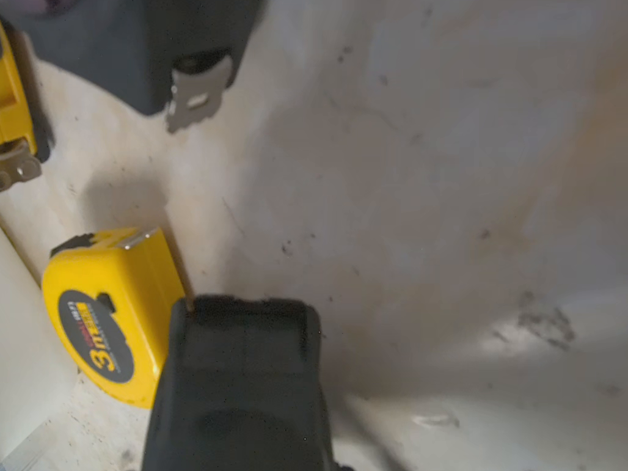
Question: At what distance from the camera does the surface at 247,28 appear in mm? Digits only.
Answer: 71

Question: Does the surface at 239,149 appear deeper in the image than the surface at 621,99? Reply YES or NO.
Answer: YES

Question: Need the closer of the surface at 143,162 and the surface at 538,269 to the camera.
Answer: surface at 538,269

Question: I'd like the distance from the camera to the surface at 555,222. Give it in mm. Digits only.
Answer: 72

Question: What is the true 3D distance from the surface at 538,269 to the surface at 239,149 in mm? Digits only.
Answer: 62

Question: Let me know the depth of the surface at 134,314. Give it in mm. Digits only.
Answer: 109

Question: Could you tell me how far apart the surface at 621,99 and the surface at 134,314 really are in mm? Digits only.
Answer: 108

